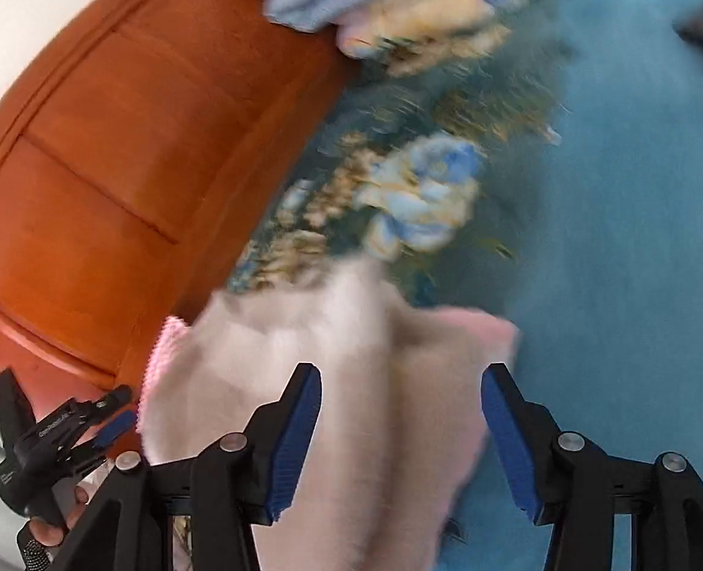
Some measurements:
**what's the real distance the surface at (639, 277) to the surface at (401, 110)**
471 millimeters

**How much distance separates the camera from the surface at (559, 63)?**
368 millimeters

**What is the direct line distance between the surface at (206, 202) and the surface at (569, 190)?**
599 millimeters

**How far is the surface at (401, 110) from me, looking through this camera?**
559 millimeters

**Measure how far the surface at (529, 123) and the surface at (321, 203) are from each other.**
333 millimeters

**Depth estimate for the surface at (569, 190), please.**
283 millimeters

**please estimate depth for the surface at (529, 123)**
356 millimeters

